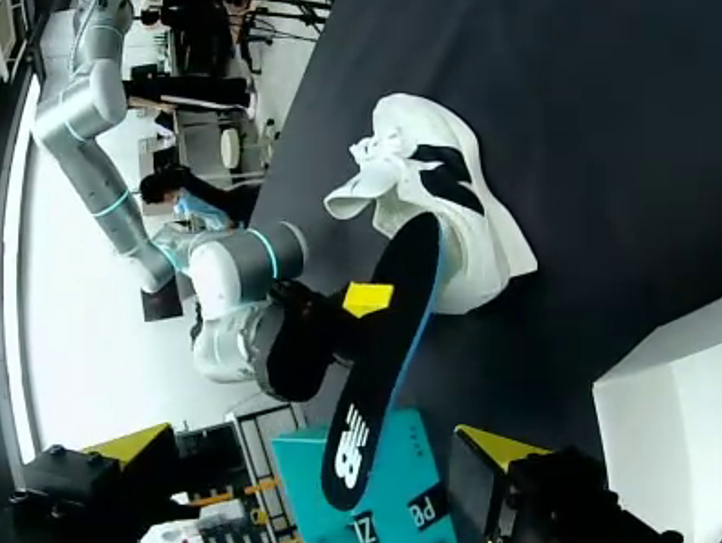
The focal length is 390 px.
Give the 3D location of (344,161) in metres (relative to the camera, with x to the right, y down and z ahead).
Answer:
(-0.026, -0.193, 0.663)

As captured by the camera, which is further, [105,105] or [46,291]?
[46,291]

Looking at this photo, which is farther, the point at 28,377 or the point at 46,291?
the point at 46,291

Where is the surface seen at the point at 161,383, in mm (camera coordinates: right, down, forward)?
(-1684, 952, 2882)

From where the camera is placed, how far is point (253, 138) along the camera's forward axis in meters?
3.539

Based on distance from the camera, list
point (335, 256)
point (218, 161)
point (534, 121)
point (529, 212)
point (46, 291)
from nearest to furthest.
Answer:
1. point (534, 121)
2. point (529, 212)
3. point (335, 256)
4. point (46, 291)
5. point (218, 161)

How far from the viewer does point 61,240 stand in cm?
287.1

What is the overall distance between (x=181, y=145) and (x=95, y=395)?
2.458 meters

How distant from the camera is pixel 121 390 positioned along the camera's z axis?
2700mm

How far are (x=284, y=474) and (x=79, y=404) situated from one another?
283.5 cm

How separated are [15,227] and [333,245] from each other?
11.464ft

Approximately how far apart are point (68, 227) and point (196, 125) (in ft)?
6.012

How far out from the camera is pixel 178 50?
349.1 cm

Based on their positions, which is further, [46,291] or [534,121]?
[46,291]

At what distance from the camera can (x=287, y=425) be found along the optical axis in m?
3.239

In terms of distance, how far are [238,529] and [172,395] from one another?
4.151ft

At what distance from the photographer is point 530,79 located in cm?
32.5

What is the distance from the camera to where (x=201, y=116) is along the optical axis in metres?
3.973

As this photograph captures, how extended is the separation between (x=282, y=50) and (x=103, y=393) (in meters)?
3.220

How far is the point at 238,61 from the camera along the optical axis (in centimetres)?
367.9

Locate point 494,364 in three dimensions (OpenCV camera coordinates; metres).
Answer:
(0.161, 0.108, 0.432)

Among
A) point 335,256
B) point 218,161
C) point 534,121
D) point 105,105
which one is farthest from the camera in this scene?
point 218,161

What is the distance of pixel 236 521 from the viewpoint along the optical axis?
2.345 meters
